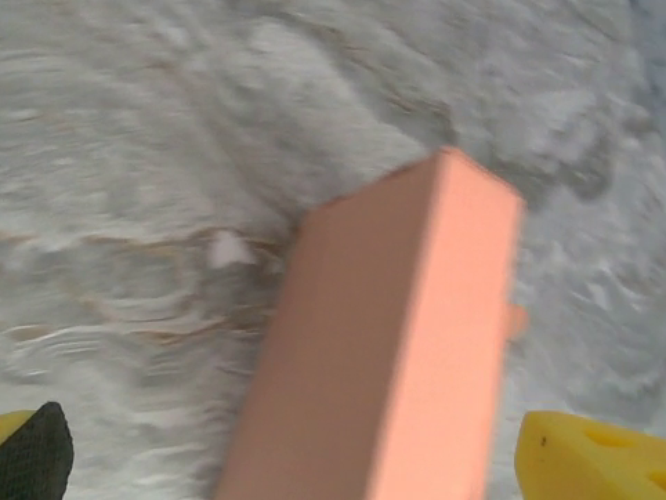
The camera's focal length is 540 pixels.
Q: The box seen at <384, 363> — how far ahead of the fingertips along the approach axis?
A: Something like 7.3 centimetres.
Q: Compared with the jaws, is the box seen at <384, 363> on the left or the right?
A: From what I can see, right.
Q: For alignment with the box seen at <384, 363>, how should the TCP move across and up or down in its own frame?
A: Move the gripper 3.2 centimetres right and 4.1 centimetres down.
